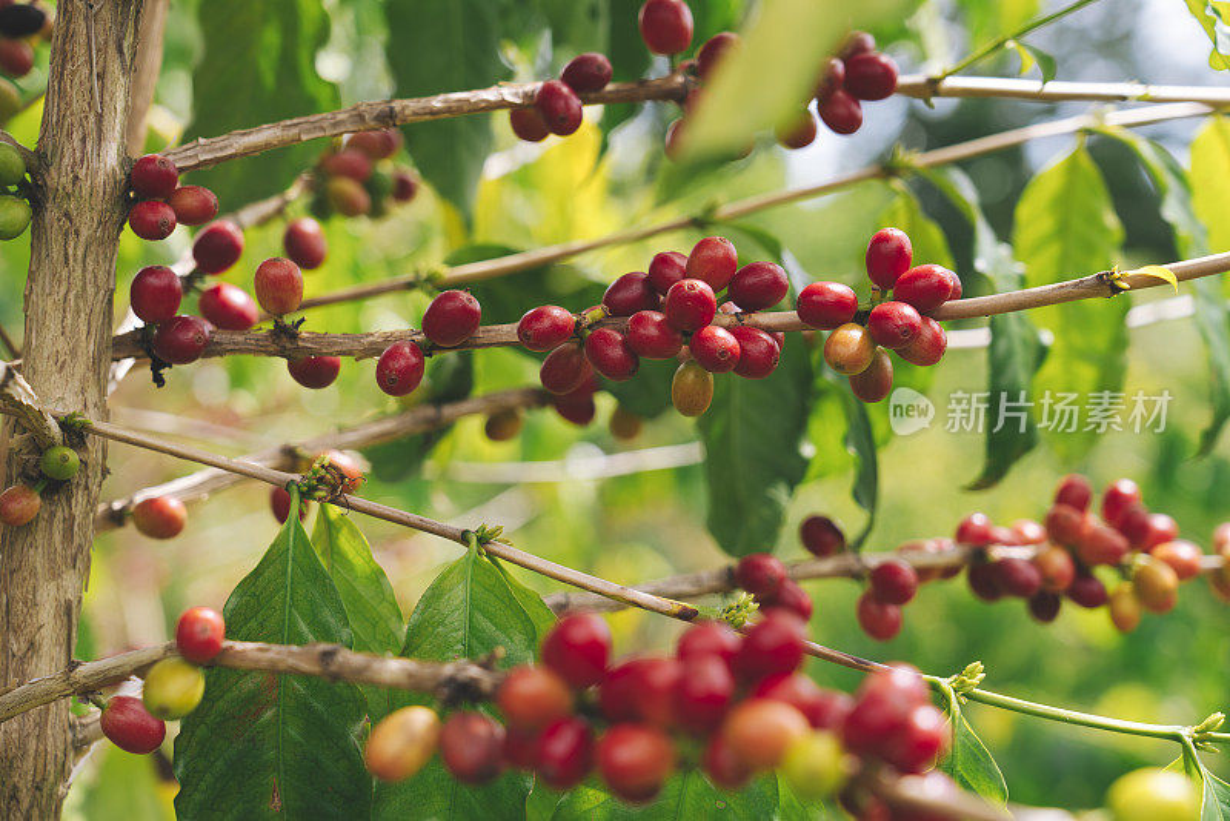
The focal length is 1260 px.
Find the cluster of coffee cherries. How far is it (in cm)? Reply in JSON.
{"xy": [678, 715], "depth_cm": 21.4}
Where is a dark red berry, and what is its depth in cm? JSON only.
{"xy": [578, 649], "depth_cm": 23.0}
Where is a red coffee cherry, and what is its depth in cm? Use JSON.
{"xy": [635, 761], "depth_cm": 20.9}
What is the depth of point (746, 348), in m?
0.31
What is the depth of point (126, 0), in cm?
33.0
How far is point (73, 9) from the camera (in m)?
0.33
